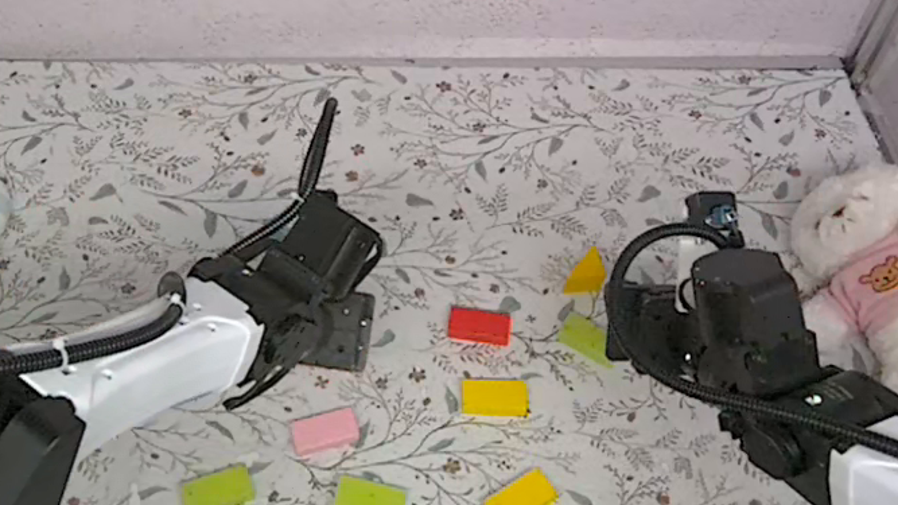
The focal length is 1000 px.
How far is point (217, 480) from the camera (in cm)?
91.2
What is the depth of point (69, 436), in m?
0.48
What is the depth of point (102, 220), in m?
1.09
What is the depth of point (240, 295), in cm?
65.2
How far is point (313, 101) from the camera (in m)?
1.21
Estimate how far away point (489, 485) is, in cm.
90.1
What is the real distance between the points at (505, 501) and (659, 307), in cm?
24.4
